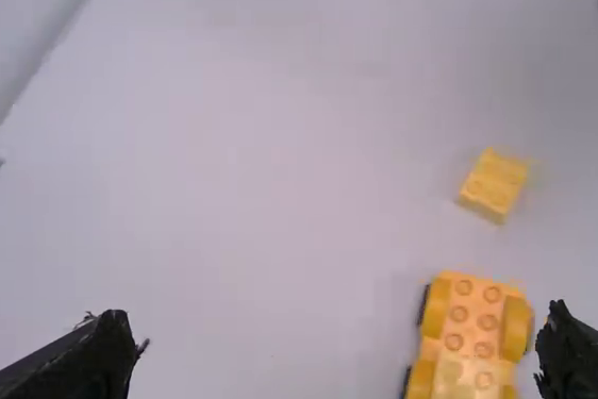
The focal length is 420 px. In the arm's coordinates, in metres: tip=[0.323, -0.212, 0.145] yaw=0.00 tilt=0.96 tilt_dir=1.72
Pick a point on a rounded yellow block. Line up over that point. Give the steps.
Rounded yellow block: at (436, 305)
Going straight down, the gripper lands at: (396, 376)
Gap right in the image ≈ 0.027 m
Gap up in the image ≈ 0.034 m
Image right, in the arm's axes = (cos(yaw), sin(yaw)) = (cos(0.00), sin(0.00)) = (1.000, 0.000)
Image up, in the arm's axes = (-sin(yaw), cos(yaw)) = (0.000, 1.000)
Move = gap right × image right + gap up × image up = 0.027 × (1.000, 0.000) + 0.034 × (0.000, 1.000) = (0.027, 0.034) m
Goal = tip + move = (0.323, -0.212) + (0.027, 0.034) = (0.350, -0.178) m
Length of the move = √(0.027² + 0.034²) = 0.043 m
Lined up before moving (within 0.02 m)? 0.043 ≥ 0.02, so no
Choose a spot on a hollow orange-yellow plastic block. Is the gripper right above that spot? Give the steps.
Hollow orange-yellow plastic block: at (491, 188)
Going straight down, the gripper lands at: (396, 376)
Gap right in the image ≈ 0.070 m
Gap up in the image ≈ 0.108 m
Image right, in the arm's axes = (cos(yaw), sin(yaw)) = (cos(0.00), sin(0.00)) = (1.000, 0.000)
Image up, in the arm's axes = (-sin(yaw), cos(yaw)) = (0.000, 1.000)
Move = gap right × image right + gap up × image up = 0.070 × (1.000, 0.000) + 0.108 × (0.000, 1.000) = (0.070, 0.108) m
Goal = tip + move = (0.323, -0.212) + (0.070, 0.108) = (0.393, -0.104) m
Length of the move = √(0.070² + 0.108²) = 0.129 m
Lined up (within 0.02 m)? 0.129 ≥ 0.02, so no
